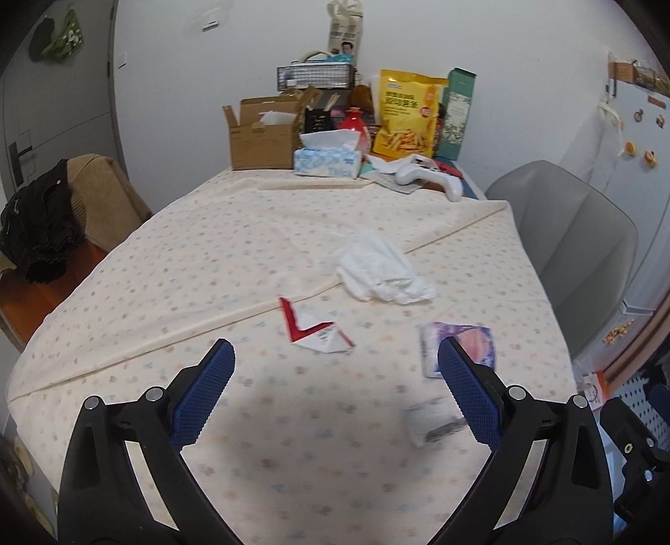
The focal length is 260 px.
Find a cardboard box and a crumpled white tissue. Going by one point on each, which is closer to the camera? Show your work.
Cardboard box: at (262, 134), depth ≈ 52.6 cm
Crumpled white tissue: at (383, 273), depth ≈ 25.9 cm
Compare the depths: 25.9 < 52.6
Closer to the camera: crumpled white tissue
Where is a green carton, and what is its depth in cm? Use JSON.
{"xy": [456, 112], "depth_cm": 71.3}
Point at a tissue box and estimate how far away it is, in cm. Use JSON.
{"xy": [329, 157], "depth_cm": 50.5}
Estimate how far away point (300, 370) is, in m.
0.208
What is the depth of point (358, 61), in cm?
72.2
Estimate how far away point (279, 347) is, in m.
0.226
